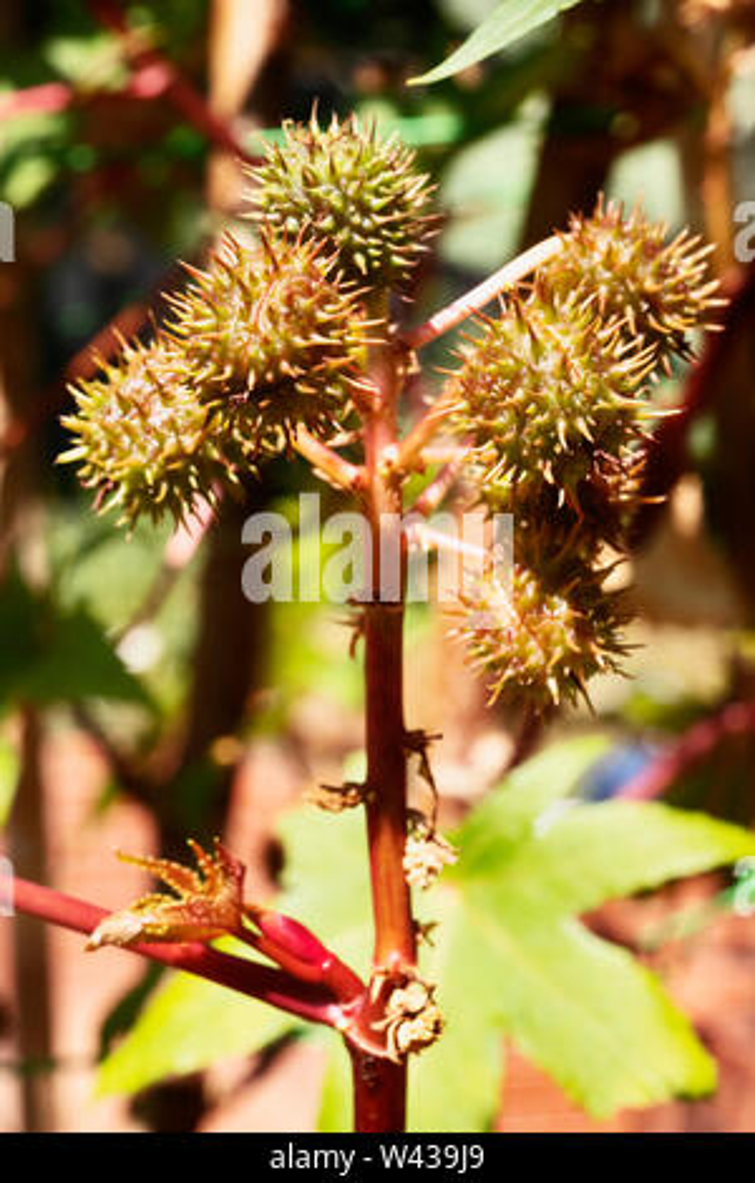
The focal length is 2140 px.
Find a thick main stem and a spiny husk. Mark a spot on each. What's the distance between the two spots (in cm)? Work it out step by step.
Thick main stem: at (383, 741), depth ≈ 27.8 cm
Spiny husk: at (273, 338), depth ≈ 26.6 cm
Gap across the image ≈ 5.3 cm
Depth gap = 27.8 - 26.6 = 1.2 cm
Straight-line distance = √(gap across the image² + depth gap²) = √(5.3² + 1.2²) = 5.4 cm
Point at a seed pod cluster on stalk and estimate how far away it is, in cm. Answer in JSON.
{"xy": [567, 444], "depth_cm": 27.2}
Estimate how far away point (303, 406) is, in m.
0.27
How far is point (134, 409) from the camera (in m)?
0.29
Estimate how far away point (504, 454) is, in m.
0.28
